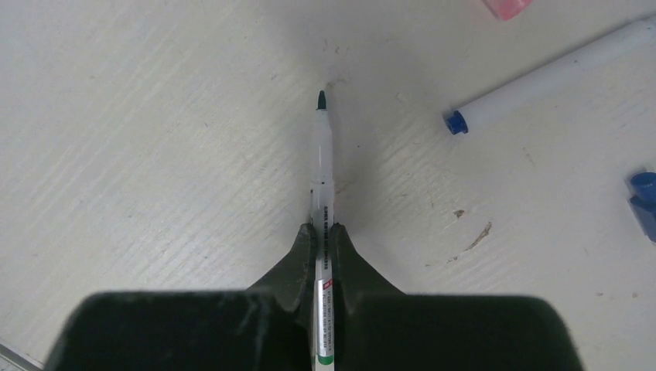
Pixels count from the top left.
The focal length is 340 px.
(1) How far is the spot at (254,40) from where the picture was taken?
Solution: Looks like 12.5 cm.
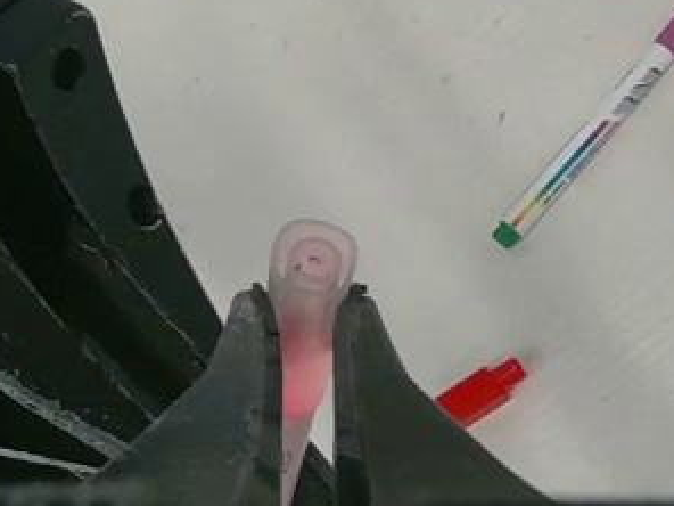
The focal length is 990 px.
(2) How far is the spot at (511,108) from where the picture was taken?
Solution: Looks like 41.0 cm.
